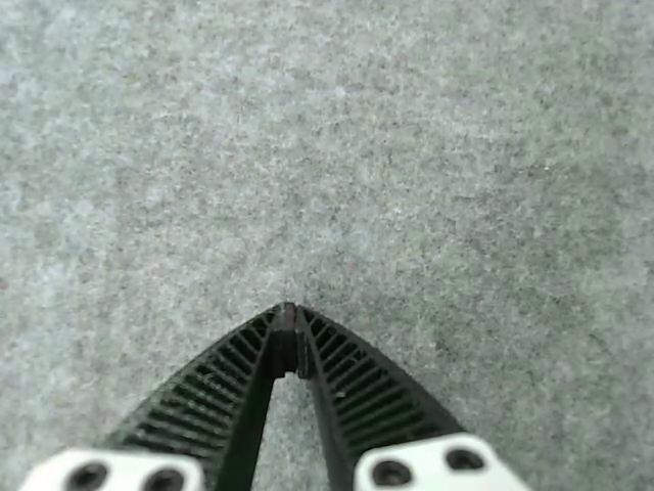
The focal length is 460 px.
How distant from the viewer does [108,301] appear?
0.138 m

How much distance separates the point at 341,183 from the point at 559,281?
0.222 ft

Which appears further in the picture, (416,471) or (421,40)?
(421,40)

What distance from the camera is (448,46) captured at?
14.1cm

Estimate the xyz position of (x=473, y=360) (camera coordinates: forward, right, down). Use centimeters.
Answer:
(13.1, 4.4, 3.3)

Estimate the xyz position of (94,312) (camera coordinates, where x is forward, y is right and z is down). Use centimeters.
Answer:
(13.7, -6.5, 2.1)

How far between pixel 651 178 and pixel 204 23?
0.461ft

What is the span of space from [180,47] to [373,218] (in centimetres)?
8.0

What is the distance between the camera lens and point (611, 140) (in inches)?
5.32

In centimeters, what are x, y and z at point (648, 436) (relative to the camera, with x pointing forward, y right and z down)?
(12.6, 9.1, 5.3)

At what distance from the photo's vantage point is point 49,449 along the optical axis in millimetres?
134

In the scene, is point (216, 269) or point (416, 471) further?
point (216, 269)

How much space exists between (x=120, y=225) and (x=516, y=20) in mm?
134

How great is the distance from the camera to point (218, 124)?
0.142m

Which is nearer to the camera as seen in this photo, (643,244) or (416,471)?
(416,471)

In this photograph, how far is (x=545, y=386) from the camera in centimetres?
12.9

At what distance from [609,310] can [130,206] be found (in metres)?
0.142

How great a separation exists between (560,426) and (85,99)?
169 millimetres

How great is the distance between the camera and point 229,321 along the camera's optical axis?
13.5 centimetres

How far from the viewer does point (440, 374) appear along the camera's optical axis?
0.430ft

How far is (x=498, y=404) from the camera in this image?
13.0 centimetres
